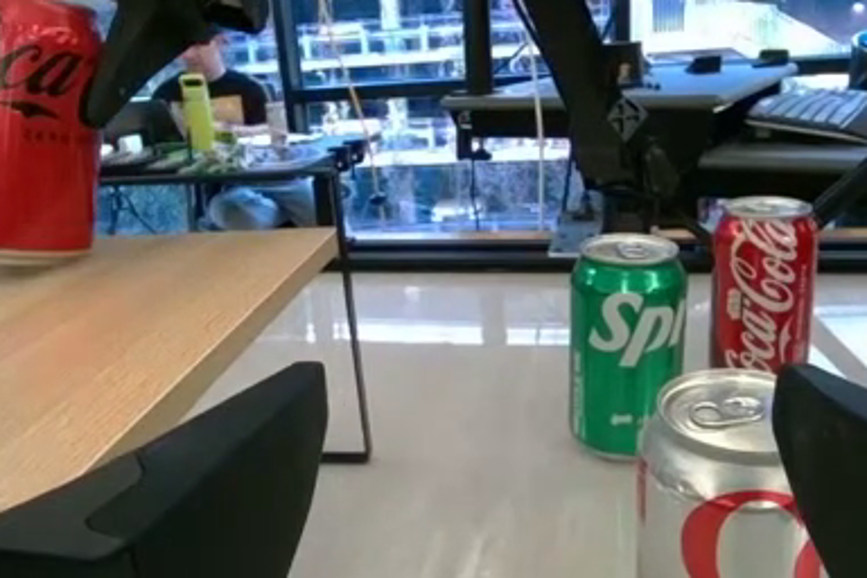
If you listed the objects in the order a Hebrew reader scans a line, which comes last, the green can @ [626, 299] or the red-sided can @ [766, 247]?
The green can.
Project the centers of the red can @ [25, 50] and the red-sided can @ [766, 247] onto the image's horizontal axis. Which end of the resulting interval, right or left, comes from the red can @ [25, 50]?
Left.
If the camera image were flipped horizontally, on which side of the green can @ [626, 299] would the red can @ [25, 50] appear, right or left?
Right.
